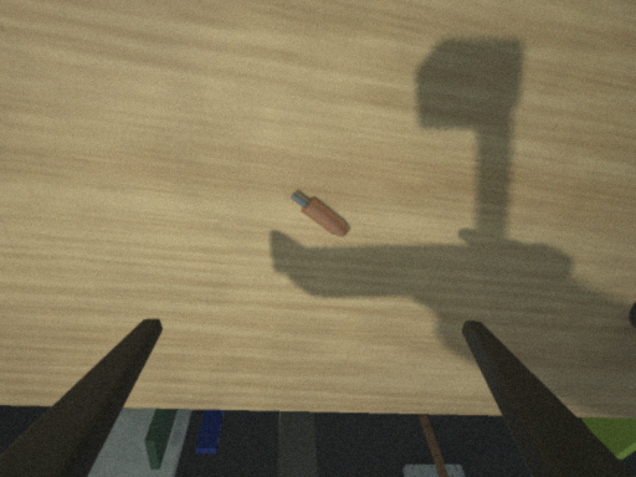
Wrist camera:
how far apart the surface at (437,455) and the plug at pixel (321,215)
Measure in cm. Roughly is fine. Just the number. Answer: 180
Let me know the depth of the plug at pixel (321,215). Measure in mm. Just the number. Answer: 192
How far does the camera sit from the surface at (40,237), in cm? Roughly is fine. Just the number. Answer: 20
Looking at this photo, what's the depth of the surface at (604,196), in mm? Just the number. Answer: 212
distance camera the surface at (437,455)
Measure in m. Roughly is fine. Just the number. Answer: 1.52
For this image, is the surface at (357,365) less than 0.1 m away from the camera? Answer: Nope
